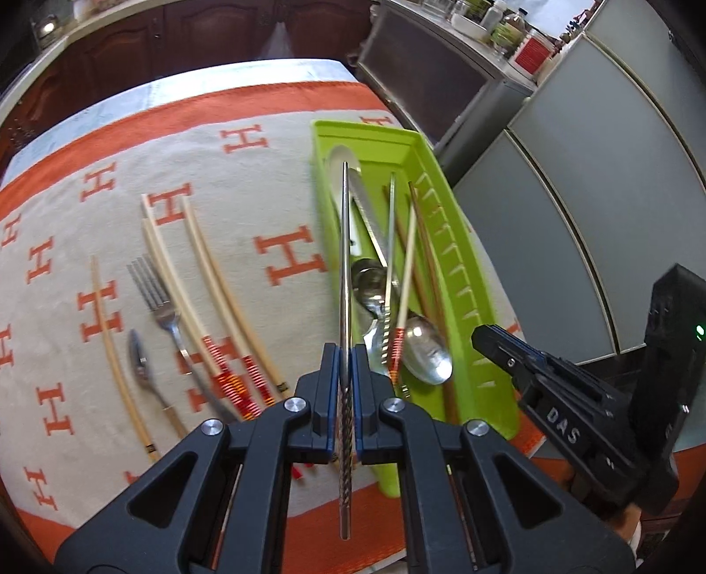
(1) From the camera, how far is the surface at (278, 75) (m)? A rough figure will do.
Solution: about 0.31 m
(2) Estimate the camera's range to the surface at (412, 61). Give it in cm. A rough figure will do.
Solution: about 59 cm
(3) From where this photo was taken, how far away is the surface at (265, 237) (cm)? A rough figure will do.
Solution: about 21 cm
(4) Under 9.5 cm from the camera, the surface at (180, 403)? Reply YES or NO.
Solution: NO
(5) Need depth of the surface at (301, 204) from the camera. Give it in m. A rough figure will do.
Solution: about 0.23 m
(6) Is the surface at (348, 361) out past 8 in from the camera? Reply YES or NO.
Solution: NO
